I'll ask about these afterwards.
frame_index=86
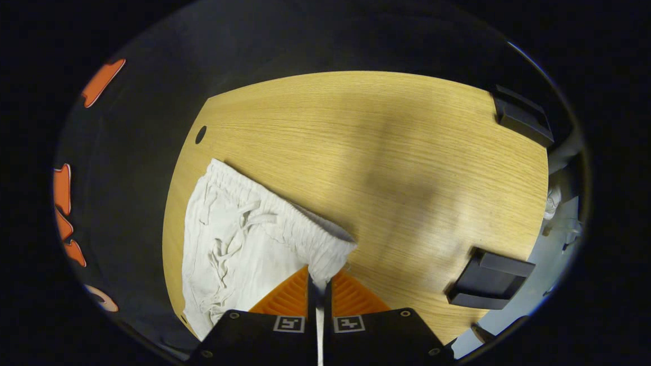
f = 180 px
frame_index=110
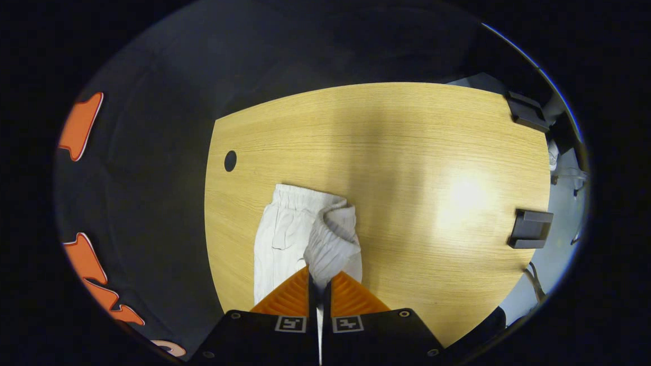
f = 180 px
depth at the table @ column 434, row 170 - 18.8 cm
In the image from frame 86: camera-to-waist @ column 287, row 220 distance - 16.3 cm
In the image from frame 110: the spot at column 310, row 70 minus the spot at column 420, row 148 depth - 19.1 cm
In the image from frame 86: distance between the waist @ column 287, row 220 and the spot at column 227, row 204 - 11.6 cm
